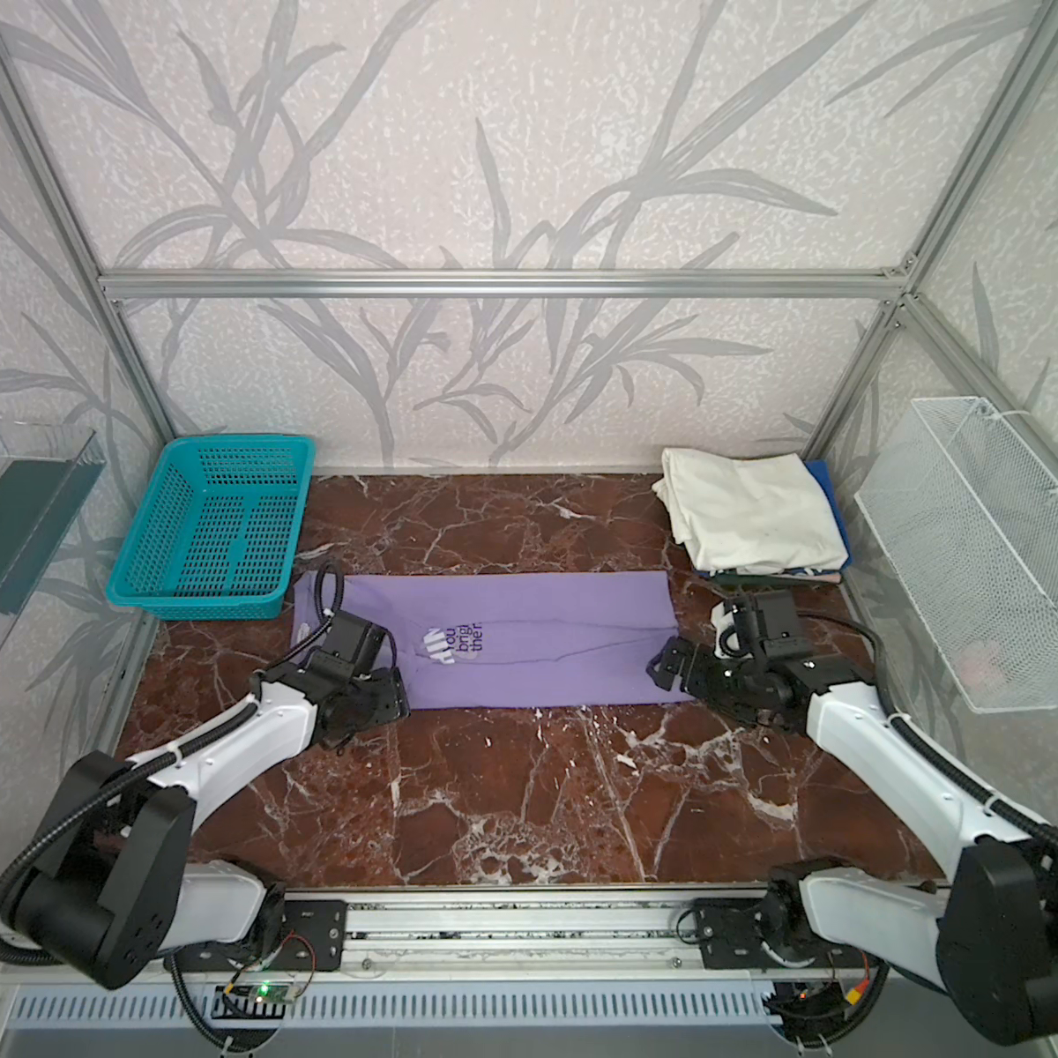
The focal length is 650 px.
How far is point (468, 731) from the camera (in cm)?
91.7
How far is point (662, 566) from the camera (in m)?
1.11
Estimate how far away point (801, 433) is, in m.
1.23
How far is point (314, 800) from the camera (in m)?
0.85
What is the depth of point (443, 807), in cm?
85.1
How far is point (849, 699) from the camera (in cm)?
57.8
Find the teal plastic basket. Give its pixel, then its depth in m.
(218, 534), 1.143 m
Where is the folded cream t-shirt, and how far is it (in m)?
(766, 513), 1.061 m
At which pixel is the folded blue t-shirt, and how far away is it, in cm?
(821, 469), 120.3 cm
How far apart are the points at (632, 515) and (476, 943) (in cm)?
72.8
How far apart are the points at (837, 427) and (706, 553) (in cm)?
40.0
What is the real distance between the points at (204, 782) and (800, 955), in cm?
65.0
